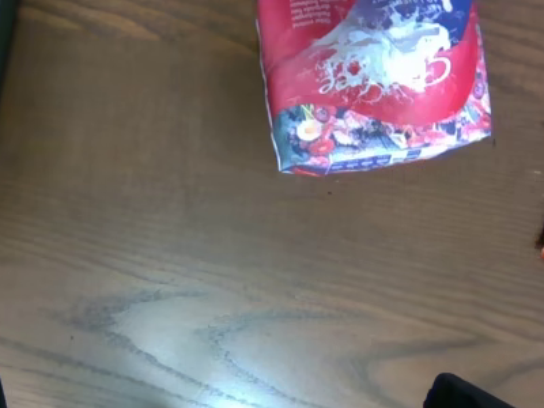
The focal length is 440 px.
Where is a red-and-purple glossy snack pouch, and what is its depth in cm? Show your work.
Location: (376, 64)
Endpoints: (266, 89), (484, 64)
Span in pixels = sqrt((484 - 266)^2 + (89 - 64)^2) = 219 px
True span ≈ 13.3 cm
Distance from the camera = focal length * true span / span in pixels = 440 * 13.3 / 219 = 26.7 cm
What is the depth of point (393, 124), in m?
0.27
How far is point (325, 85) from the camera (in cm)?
26.7
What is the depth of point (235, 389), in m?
0.34
